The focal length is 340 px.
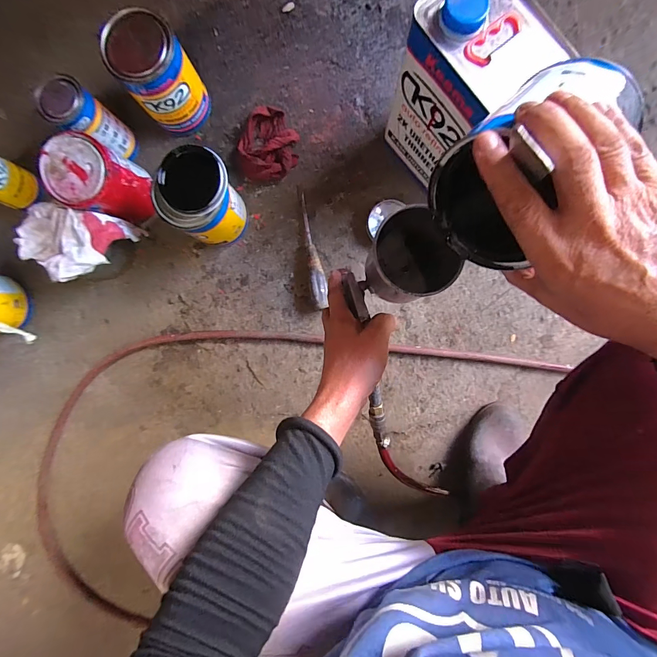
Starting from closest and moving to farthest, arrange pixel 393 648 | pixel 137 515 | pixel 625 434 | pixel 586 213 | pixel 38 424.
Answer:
pixel 586 213 < pixel 393 648 < pixel 137 515 < pixel 625 434 < pixel 38 424

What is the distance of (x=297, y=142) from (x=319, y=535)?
59.6 centimetres

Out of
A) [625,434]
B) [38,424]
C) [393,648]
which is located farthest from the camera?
[38,424]

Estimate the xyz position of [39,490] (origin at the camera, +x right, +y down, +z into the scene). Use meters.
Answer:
(-0.553, 0.310, 0.660)

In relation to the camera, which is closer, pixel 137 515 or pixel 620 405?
pixel 137 515

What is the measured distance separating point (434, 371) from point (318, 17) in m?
0.657

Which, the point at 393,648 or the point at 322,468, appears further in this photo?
the point at 322,468

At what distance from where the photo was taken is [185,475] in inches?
12.30

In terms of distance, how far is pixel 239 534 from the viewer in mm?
254

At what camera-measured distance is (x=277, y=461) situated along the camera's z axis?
0.928ft

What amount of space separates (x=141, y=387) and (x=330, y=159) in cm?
54.9

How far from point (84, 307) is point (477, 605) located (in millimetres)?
740

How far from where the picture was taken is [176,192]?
0.491 m

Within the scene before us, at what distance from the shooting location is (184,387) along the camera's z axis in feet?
2.113

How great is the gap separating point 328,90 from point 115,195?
399 mm

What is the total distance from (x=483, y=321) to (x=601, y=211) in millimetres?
446

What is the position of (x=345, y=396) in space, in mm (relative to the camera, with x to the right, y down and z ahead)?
(15, 60, 303)

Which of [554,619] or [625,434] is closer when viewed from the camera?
[554,619]

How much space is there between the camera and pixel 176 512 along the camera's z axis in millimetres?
299

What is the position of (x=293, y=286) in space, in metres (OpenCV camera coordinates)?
(-0.064, -0.076, 0.623)

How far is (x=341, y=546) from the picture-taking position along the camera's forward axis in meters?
0.341

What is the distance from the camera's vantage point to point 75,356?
0.673 meters

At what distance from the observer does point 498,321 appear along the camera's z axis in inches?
24.12
